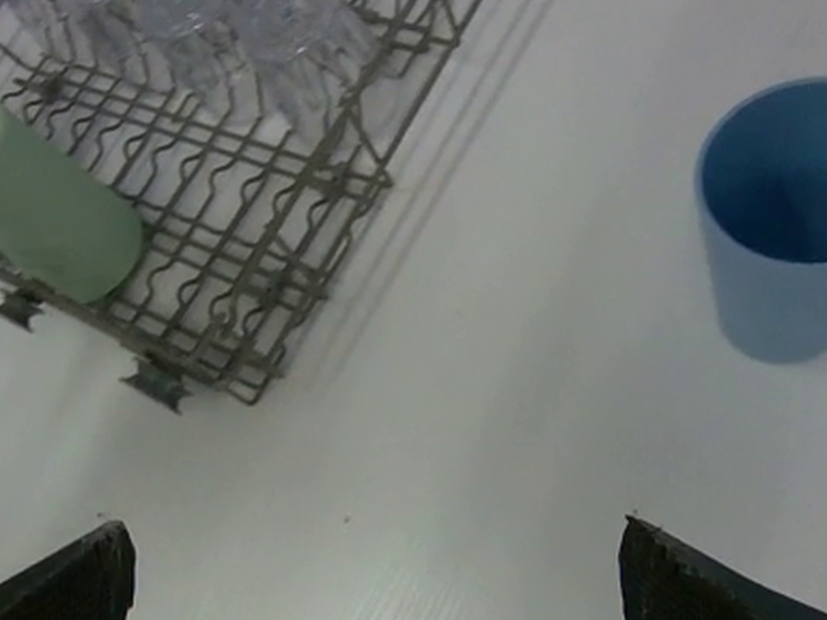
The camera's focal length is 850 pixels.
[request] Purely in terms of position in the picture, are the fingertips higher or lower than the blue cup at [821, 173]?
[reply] lower
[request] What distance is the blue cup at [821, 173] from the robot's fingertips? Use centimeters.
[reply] 33.2
